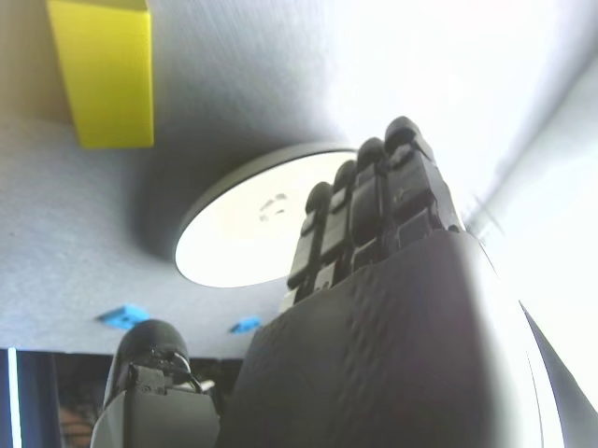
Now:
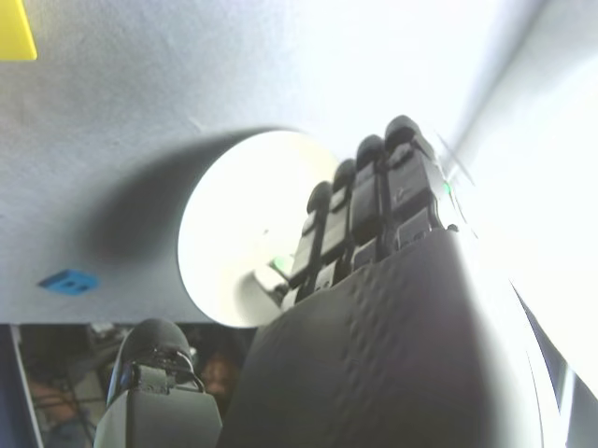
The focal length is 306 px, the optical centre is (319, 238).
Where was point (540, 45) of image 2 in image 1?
[572, 112]
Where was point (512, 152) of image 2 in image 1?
[546, 207]
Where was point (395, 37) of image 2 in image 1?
[437, 111]
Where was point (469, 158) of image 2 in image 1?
[502, 210]
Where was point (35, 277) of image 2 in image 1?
[96, 312]
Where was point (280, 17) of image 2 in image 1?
[342, 101]
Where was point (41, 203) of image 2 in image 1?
[119, 249]
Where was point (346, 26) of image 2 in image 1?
[395, 105]
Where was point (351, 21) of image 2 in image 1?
[400, 101]
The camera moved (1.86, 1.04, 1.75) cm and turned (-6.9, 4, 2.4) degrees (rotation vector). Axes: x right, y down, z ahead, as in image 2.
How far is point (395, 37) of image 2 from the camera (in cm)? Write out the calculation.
Match in image 1: (437, 111)
Lens distortion: small
Corrected for the turn = (437, 111) rotated by (6.9, -4, -2.4) degrees = (413, 64)
Disparity in y = 64 - 37 = 27 px
Pixels from centre = 64 - 238 = -174 px
Depth = (focal length * move down - pixels from centre * move ahead) / disparity = (306 * 1.04 - (-174) * 1.75) / 27 = (318.24 - (-304.5)) / 27 = 622.74 / 27 = 23.1 cm
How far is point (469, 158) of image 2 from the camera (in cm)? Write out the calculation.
Match in image 1: (502, 210)
Lens distortion: small
Corrected for the turn = (502, 210) rotated by (6.9, -4, -2.4) degrees = (475, 167)
Disparity in y = 167 - 158 = 9 px, too small to triangulate
Estimated depth ~ 50.3 cm
